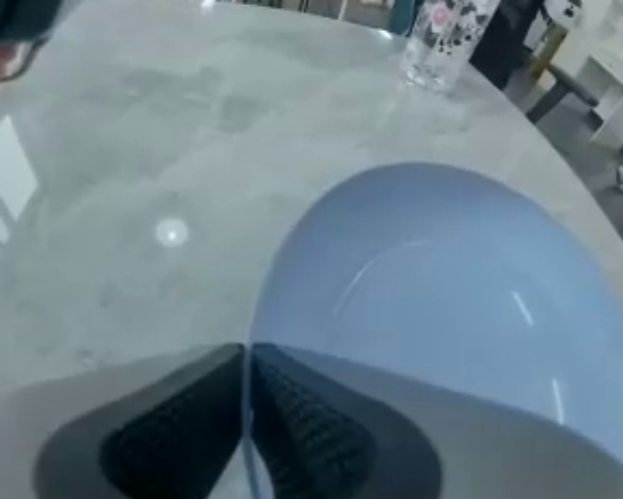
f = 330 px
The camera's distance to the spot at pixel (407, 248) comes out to 171 millimetres.
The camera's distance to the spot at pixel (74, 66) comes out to 221 millimetres.
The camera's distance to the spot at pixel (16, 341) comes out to 113 millimetres.
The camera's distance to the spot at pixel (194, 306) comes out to 151 millimetres.
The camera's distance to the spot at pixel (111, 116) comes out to 200 millimetres.
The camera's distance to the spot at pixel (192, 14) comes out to 335 millimetres.
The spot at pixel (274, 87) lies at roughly 272 millimetres from the camera.
